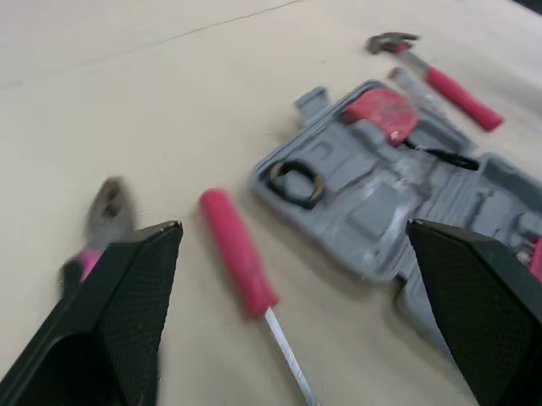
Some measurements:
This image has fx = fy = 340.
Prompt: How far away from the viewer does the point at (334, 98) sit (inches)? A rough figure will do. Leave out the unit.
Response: 13

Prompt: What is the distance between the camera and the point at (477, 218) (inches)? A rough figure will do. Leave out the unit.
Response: 10

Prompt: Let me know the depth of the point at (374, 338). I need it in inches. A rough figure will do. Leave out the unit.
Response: 8

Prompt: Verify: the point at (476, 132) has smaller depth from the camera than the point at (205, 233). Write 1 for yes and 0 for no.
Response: 0

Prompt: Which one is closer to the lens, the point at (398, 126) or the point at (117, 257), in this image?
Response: point at (117, 257)

